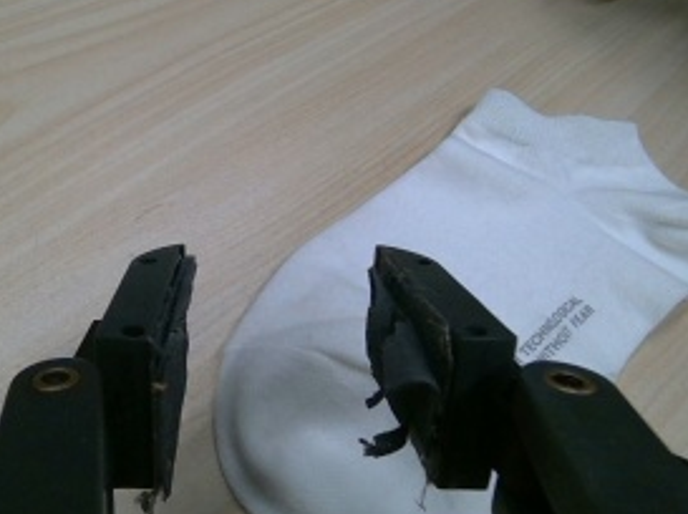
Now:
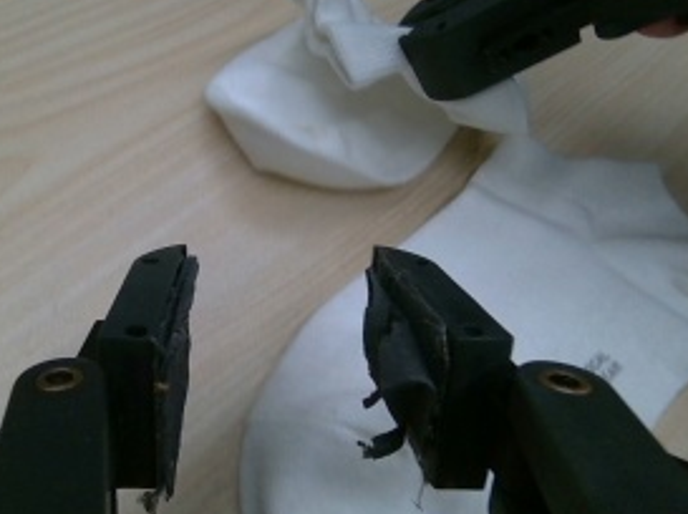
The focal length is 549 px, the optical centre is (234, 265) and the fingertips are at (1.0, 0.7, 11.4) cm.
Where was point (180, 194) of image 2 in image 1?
[164, 141]
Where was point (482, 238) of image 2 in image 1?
[462, 188]
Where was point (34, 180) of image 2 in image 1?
[18, 124]
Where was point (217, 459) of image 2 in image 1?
[194, 389]
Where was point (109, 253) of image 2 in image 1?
[91, 193]
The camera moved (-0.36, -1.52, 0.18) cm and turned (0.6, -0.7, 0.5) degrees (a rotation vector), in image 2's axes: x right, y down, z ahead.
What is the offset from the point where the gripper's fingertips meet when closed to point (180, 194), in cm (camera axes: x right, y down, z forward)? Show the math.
Same point in image 1: (164, 141)
Lens distortion: small
Without the rotation = (164, 141) rotated by (-0.6, 0.7, -0.5) degrees = (170, 148)
Disparity in y = 148 − 194 = -46 px
Pixels from centre = 148 − 265 = -117 px
Depth = (focal length × move down − pixels from centre × move ahead) / disparity = (549 × (-1.52) − (-117) × 0.18) / (-46) = (-834.48 − (-21.06)) / (-46) = -813.42 / (-46) = 17.7 cm
Right of the camera = (x − centre x) × depth / focal length = (180 − 234) × 17.7 / 549 = -1.7 cm
Down from the camera = (y − centre y) × depth / focal length = (194 − 265) × 17.7 / 549 = -2.3 cm
Offset = (right, down, depth) − fingertips = (-1.7, -2.3, 17.7) − (1.0, 0.7, 11.4) = (-2.7, -3.0, 6.3) cm
Between the fingers? no
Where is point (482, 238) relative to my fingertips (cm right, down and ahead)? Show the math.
Same point in image 1: (462, 188)
Lens distortion: small
Without the rotation = (462, 188) rotated by (-0.6, 0.7, -0.5) degrees = (469, 191)
Disparity in y = 191 − 238 = -47 px
Pixels from centre = 191 − 265 = -74 px
Depth = (focal length × move down − pixels from centre × move ahead) / disparity = (549 × (-1.52) − (-74) × 0.18) / (-47) = (-834.48 − (-13.32)) / (-47) = -821.16 / (-47) = 17.5 cm
Right of the camera = (x − centre x) × depth / focal length = (482 − 234) × 17.5 / 549 = 7.9 cm
Down from the camera = (y − centre y) × depth / focal length = (238 − 265) × 17.5 / 549 = -0.9 cm
Offset = (right, down, depth) − fingertips = (7.9, -0.9, 17.5) − (1.0, 0.7, 11.4) = (6.9, -1.6, 6.1) cm
Between the fingers? no
